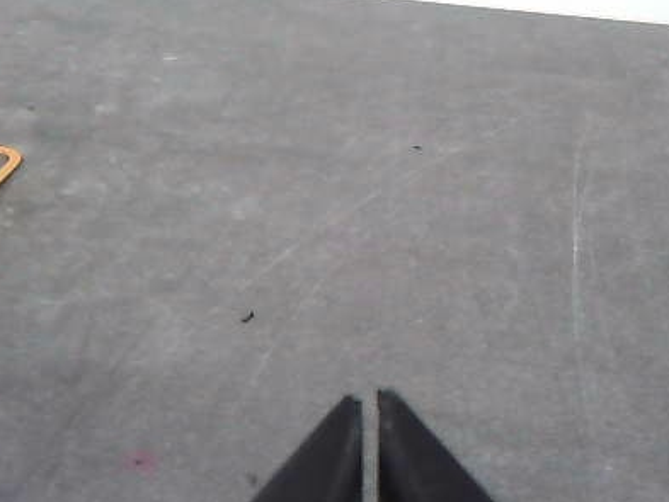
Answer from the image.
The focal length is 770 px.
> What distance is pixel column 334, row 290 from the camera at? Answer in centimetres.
About 33.2 cm.
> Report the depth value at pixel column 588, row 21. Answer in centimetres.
About 66.9 cm.
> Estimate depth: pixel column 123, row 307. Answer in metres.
About 0.315 m.
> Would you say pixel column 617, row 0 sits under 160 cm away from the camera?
Yes.
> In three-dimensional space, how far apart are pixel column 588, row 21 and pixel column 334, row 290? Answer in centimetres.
About 46.0 cm.
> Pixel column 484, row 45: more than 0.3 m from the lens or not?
Yes.
